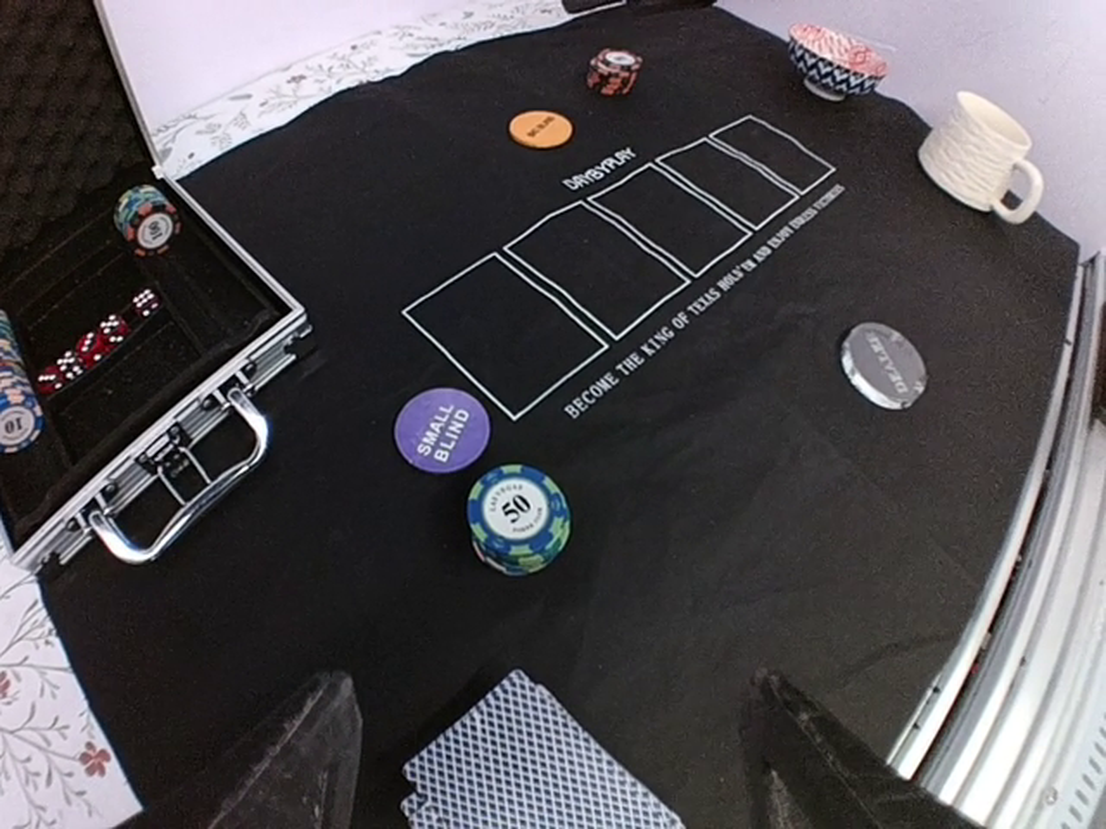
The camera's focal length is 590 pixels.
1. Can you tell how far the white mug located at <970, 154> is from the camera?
Approximately 41.7 centimetres.
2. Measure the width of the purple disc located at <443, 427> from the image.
Approximately 4.7 centimetres.
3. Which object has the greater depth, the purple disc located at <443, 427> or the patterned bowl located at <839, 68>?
The patterned bowl.
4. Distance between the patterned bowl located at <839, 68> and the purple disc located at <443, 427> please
Approximately 51.6 centimetres.
